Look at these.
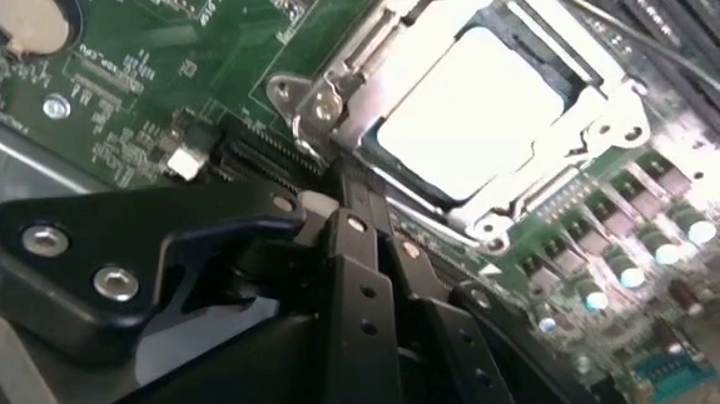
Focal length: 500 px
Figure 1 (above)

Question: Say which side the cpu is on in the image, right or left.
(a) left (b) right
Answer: (b) right

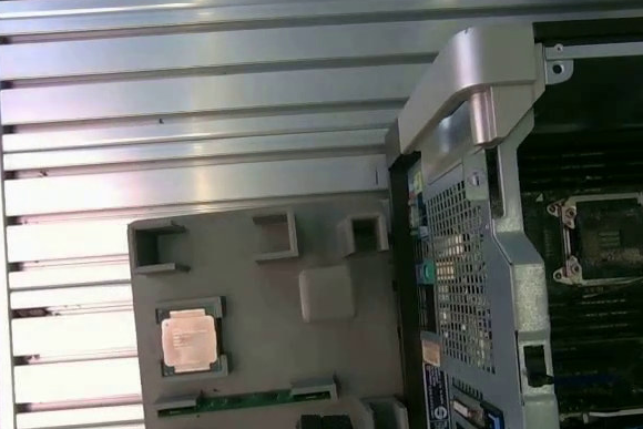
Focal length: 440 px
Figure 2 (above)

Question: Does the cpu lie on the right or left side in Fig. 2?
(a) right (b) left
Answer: (b) left

